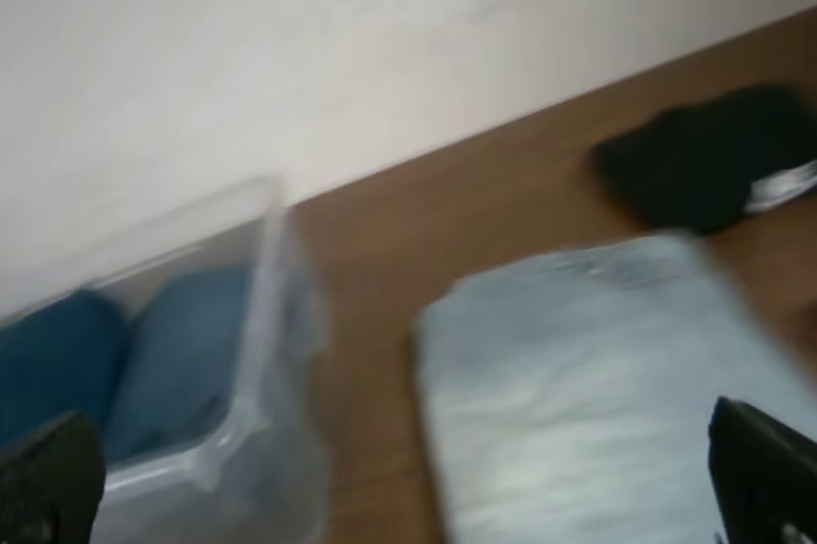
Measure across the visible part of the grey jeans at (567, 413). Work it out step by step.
True span ≈ 20.7 cm
Endpoints: (427, 437), (801, 375)
Span in the image = √((801 - 427)² + (437 - 375)²) = 379 px
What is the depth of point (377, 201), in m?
0.675
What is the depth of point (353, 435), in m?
0.434
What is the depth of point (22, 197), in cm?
70.6
